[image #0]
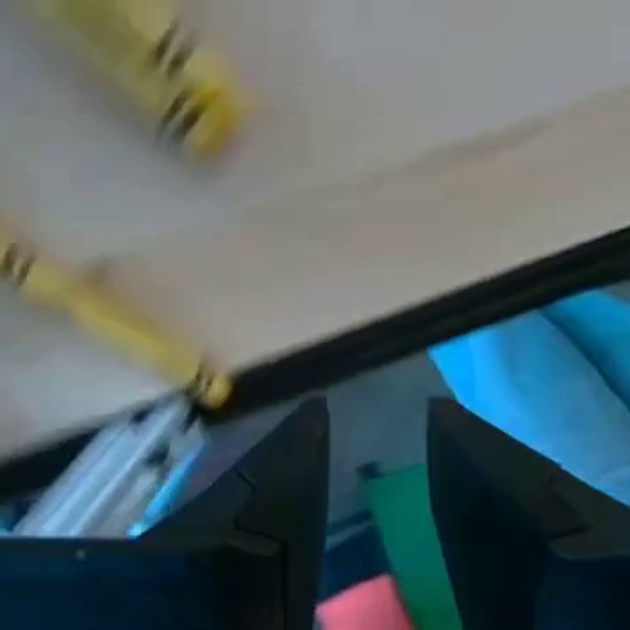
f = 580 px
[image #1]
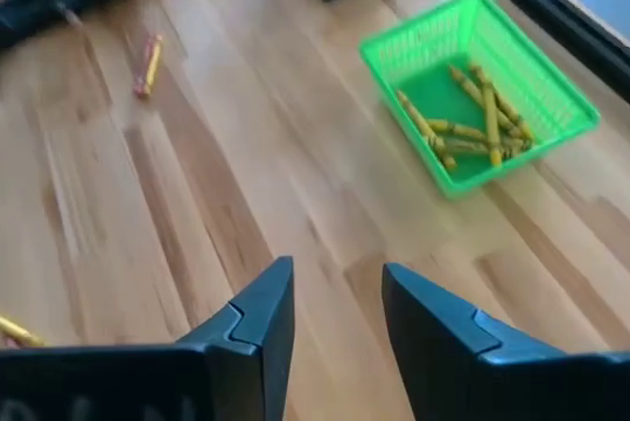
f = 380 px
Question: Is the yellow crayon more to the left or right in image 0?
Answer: left

